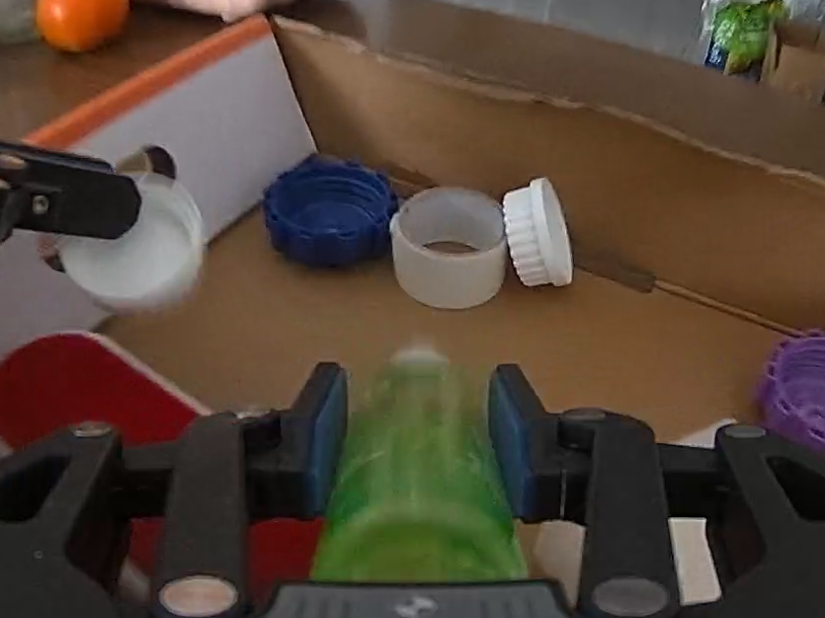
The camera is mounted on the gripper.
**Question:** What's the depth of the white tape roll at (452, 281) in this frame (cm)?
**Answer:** The white tape roll at (452, 281) is at a depth of 26.5 cm.

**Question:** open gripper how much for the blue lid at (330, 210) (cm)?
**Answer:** The blue lid at (330, 210) measures 5.1 cm across.

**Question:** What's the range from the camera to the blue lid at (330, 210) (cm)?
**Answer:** The blue lid at (330, 210) lies at roughly 29.1 cm from the camera.

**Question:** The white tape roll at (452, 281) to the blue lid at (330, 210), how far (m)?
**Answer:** The segment joining the white tape roll at (452, 281) and the blue lid at (330, 210) has a length of 0.060 m.

